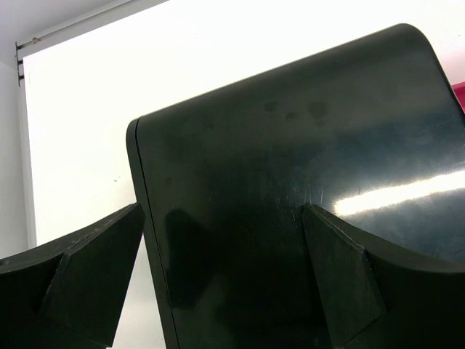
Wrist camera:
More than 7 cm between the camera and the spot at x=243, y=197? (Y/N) Y.
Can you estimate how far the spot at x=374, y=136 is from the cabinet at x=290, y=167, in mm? 48 mm.
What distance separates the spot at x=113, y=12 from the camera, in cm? 44.9 cm.
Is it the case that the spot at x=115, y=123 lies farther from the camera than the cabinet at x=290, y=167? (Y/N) Y.
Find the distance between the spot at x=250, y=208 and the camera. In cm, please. 16.3 cm.
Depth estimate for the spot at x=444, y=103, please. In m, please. 0.152 m.
